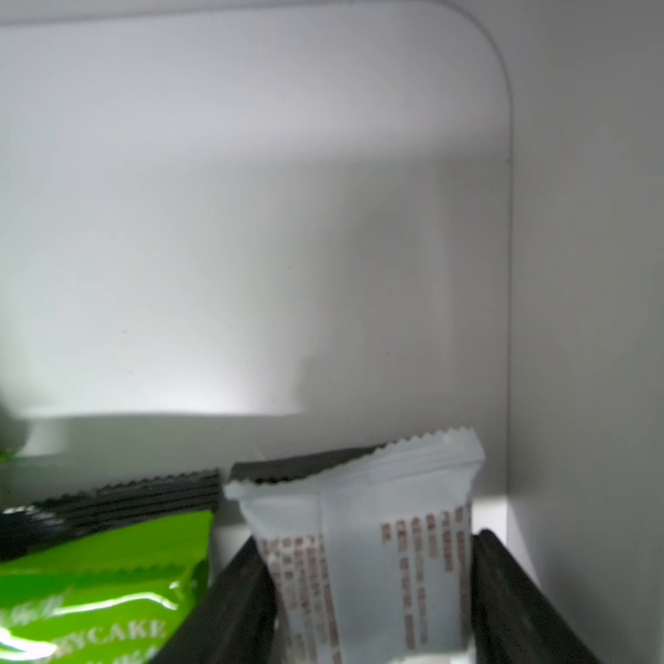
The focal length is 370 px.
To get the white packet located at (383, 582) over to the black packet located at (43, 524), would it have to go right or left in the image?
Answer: Left.
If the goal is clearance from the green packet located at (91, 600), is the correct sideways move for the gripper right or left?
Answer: Right.
